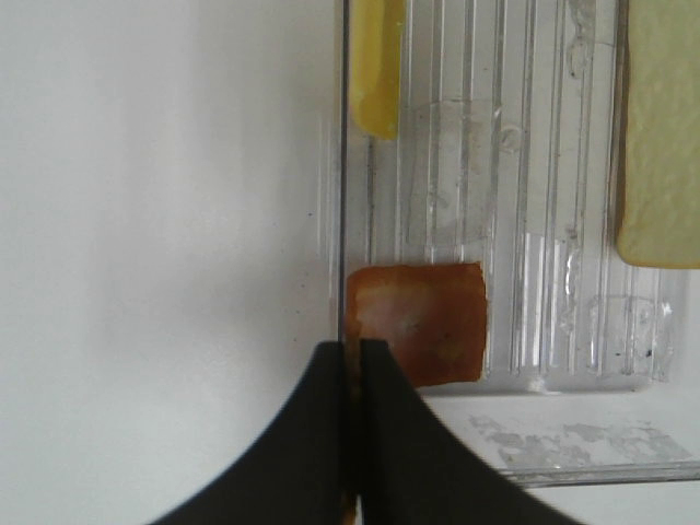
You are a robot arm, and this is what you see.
1. distance from camera to the surface at column 397, row 144?
about 18.8 cm
2. distance from camera to the surface at column 370, row 260?
about 19.0 cm
3. distance from camera to the surface at column 47, row 80?
about 17.3 cm
4. distance from camera to the surface at column 22, row 196?
about 17.4 cm
5. distance from camera to the surface at column 514, row 177?
about 19.5 cm
6. distance from camera to the surface at column 275, row 77?
about 18.2 cm
